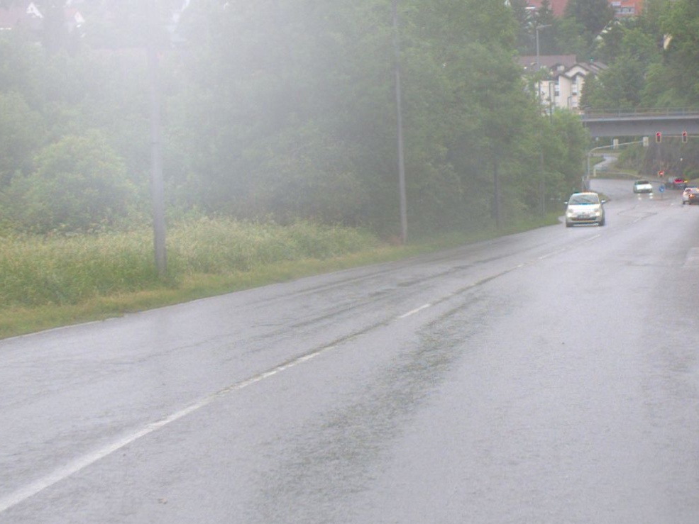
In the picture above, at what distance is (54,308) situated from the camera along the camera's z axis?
103 ft

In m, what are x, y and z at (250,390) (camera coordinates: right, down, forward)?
(-0.75, 0.97, 18.60)

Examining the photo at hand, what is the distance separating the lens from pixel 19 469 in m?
13.4

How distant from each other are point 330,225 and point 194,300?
20641 mm

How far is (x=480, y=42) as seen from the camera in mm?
77950

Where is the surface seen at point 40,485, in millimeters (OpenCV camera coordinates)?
(-1620, 1164, 12772)

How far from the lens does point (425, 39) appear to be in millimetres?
70097

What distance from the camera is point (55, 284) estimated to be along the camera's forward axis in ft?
105

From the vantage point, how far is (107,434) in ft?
48.8

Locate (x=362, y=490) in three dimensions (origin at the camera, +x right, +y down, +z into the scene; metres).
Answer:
(0.07, 1.17, 12.49)

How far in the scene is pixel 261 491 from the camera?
12.4 metres

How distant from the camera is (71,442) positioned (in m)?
14.9

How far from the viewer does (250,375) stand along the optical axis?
66.4ft
